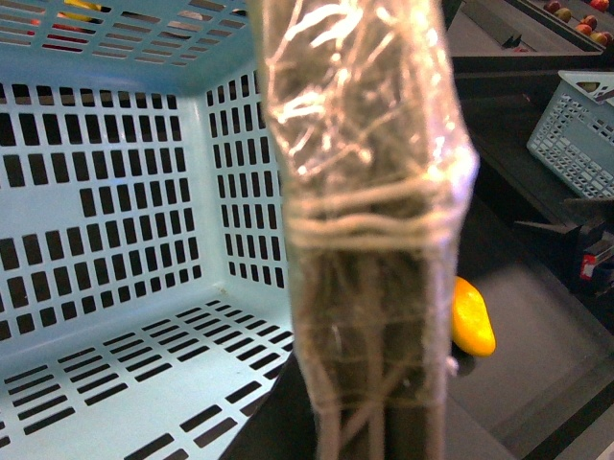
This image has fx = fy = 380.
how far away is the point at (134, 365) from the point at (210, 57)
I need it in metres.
Around 0.225 m
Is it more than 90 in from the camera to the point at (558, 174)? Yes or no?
No
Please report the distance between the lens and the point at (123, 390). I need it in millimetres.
Around 250 mm
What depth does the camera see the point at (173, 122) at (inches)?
Around 12.7 in
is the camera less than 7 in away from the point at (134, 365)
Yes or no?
No
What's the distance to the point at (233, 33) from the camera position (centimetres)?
Around 24.4 cm
